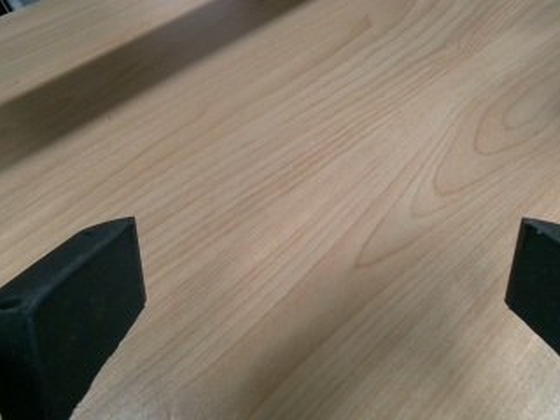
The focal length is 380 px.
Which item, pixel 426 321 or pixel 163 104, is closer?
pixel 426 321

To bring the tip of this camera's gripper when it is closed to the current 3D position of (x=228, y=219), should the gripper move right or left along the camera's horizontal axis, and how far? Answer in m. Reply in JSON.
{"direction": "left", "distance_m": 0.033}

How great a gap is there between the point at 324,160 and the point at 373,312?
0.078m

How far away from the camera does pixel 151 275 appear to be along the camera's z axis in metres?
0.151

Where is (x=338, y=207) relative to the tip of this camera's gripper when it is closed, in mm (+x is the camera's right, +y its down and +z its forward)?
(13, -9, 47)

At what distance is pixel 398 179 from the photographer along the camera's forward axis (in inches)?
6.52

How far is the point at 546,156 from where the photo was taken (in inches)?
6.39

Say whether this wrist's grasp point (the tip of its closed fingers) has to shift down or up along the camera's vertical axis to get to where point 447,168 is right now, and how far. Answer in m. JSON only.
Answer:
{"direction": "up", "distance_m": 0.026}

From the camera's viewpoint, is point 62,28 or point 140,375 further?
point 62,28

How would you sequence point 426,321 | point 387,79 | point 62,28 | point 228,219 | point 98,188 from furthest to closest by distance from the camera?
point 62,28, point 387,79, point 98,188, point 228,219, point 426,321

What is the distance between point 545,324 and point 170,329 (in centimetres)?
11.2

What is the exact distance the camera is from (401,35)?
244 mm

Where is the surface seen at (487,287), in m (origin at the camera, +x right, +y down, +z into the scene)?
(0.071, 0.027, 0.128)

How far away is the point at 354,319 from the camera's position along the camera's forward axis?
0.128 m

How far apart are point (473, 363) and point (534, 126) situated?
121mm

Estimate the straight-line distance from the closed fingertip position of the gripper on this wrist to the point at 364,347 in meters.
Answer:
0.041

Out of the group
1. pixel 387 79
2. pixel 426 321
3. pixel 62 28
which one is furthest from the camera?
pixel 62 28

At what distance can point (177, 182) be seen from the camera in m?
0.183

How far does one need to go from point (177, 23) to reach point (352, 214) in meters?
0.237

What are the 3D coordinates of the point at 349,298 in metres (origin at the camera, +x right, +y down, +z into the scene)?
(0.024, 0.031, 0.133)

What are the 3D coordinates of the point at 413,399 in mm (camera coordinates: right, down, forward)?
(39, 56, 110)

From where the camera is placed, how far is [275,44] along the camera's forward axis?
0.260 metres

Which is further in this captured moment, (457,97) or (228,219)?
(457,97)

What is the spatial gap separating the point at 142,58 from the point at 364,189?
0.651ft

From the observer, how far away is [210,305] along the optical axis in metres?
0.139

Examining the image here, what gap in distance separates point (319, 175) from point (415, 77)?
92 mm

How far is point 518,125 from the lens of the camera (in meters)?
0.177
